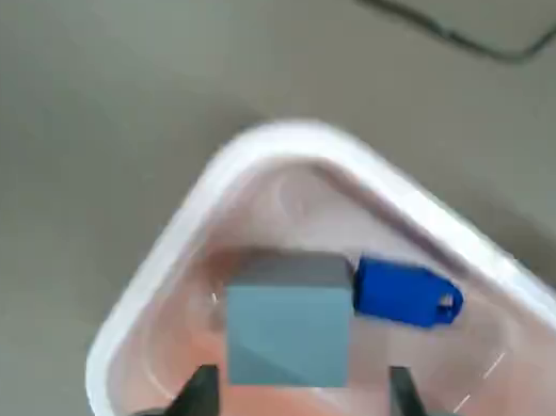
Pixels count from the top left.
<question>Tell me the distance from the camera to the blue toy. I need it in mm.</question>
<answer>342 mm</answer>
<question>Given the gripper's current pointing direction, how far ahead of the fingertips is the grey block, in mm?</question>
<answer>122 mm</answer>
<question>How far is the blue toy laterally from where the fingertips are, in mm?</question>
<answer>73 mm right</answer>
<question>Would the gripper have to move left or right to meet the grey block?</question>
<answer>left</answer>
